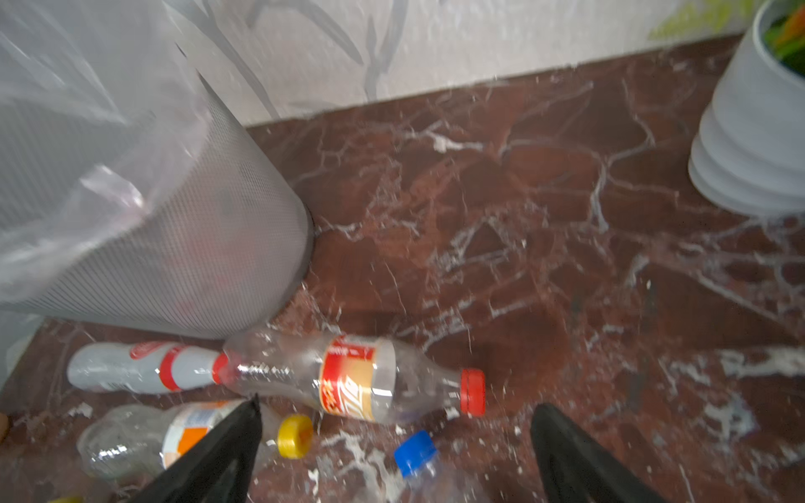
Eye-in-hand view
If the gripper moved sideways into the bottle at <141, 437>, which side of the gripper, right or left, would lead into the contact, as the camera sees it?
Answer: Left.
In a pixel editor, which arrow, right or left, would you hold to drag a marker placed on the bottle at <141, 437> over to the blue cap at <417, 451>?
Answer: Right.
